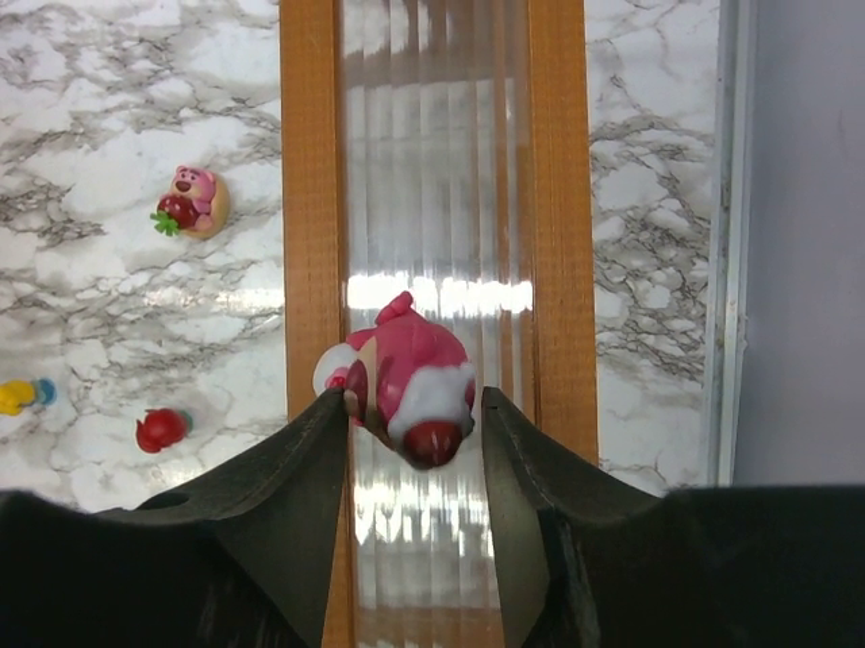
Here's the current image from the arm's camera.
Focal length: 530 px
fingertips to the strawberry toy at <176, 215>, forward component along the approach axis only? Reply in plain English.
The strawberry toy at <176, 215> lies ahead of the gripper tips, along the gripper axis, by 0.278 m.

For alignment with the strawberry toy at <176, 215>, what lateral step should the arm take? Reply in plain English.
Centering the tool tip on the strawberry toy at <176, 215> calls for a sideways translation of 0.210 m to the left.

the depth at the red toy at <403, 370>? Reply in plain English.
The distance between the lens and the red toy at <403, 370> is 0.138 m.

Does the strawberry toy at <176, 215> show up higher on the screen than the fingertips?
Yes.

